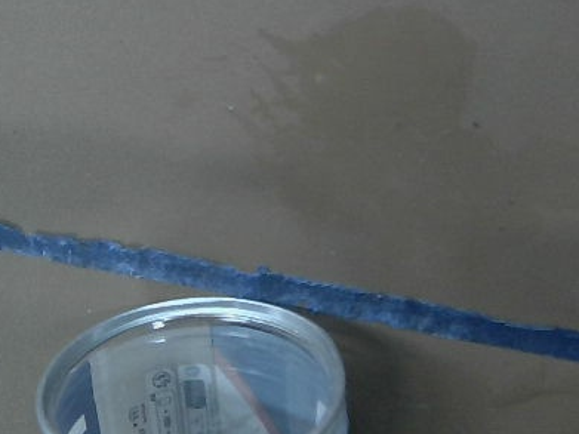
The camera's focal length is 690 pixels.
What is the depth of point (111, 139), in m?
0.192
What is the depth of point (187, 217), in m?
0.196
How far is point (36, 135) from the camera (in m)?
0.193
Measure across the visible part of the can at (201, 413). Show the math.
Actual size ~ 7.9 cm
Edge pixels: (37, 413), (345, 413)
Apparent size = 345 - 37 = 308 px
